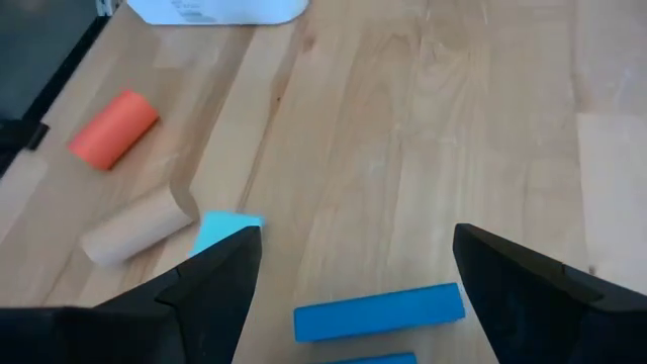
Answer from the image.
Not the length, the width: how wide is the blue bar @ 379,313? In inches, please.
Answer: 0.6 inches
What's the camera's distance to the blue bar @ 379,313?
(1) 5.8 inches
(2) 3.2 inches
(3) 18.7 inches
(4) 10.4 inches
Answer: 1
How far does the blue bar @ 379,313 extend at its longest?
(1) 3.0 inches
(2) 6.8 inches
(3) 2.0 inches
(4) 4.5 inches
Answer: 1
